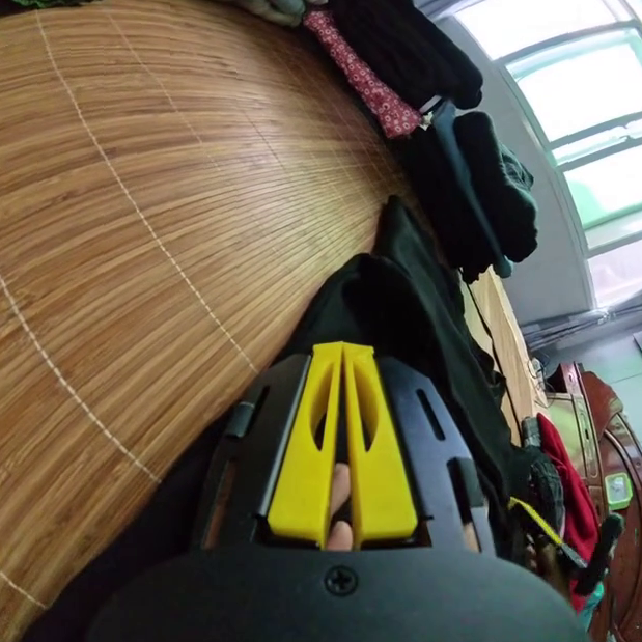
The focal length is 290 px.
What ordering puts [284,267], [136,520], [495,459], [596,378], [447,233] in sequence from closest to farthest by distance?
[136,520] < [284,267] < [495,459] < [447,233] < [596,378]

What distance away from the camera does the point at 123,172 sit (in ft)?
0.47

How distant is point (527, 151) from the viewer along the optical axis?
1.66 meters

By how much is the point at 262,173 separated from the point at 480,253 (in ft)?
1.82

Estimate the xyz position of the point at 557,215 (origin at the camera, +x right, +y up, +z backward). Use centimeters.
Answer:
(187.3, 91.9, -180.9)

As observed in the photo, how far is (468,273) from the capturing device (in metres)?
0.66

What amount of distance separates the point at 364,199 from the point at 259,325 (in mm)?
283

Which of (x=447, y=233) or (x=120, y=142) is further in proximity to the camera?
(x=447, y=233)

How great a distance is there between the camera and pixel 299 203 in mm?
268

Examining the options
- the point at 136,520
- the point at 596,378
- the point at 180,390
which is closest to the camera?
the point at 136,520

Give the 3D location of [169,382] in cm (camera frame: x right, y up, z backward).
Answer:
(-7.6, -2.9, -13.3)

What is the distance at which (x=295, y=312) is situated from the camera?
217mm

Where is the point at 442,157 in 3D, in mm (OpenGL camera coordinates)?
(249, 355, -540)

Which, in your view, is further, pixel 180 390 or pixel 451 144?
pixel 451 144

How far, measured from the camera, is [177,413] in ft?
0.43

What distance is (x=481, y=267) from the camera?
62.6cm

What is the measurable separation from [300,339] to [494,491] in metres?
0.40

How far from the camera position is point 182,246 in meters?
0.16

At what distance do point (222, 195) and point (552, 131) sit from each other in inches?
101.55

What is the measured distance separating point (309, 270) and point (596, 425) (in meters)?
2.49

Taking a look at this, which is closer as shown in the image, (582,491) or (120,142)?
(120,142)

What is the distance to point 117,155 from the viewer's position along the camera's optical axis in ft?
0.47

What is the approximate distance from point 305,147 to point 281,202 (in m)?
0.12
